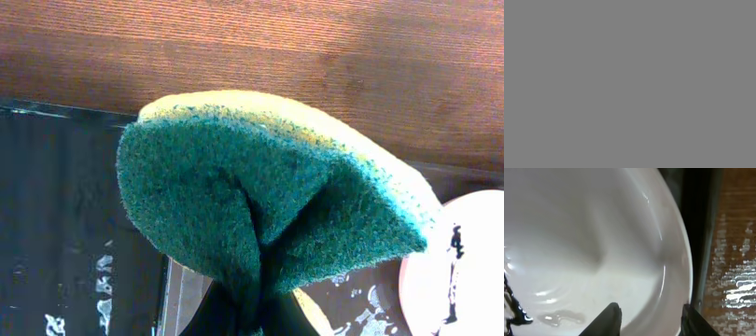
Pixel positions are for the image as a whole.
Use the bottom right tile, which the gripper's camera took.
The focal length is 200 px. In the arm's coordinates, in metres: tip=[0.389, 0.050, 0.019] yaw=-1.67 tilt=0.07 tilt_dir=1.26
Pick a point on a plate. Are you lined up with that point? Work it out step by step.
Plate: pixel (576, 221)
Spot straight below the gripper: (651, 288)
Error right in the picture ≈ -0.039 m
Error up in the picture ≈ 0.037 m
Picture right, in the arm's axes = (cos(yaw), sin(yaw)) = (cos(-1.67), sin(-1.67)) = (-0.099, -0.995)
Picture up, in the arm's axes = (-sin(yaw), cos(yaw)) = (0.995, -0.099)
Move = error right * picture right + error up * picture up = -0.039 * (-0.099, -0.995) + 0.037 * (0.995, -0.099) = (0.041, 0.035) m
New position = tip + move = (0.389, 0.050) + (0.041, 0.035) = (0.430, 0.085) m
Length of the move = sqrt(0.041^2 + 0.035^2) = 0.054 m
Lined up (within 0.02 m)? 0.054 >= 0.02, so no
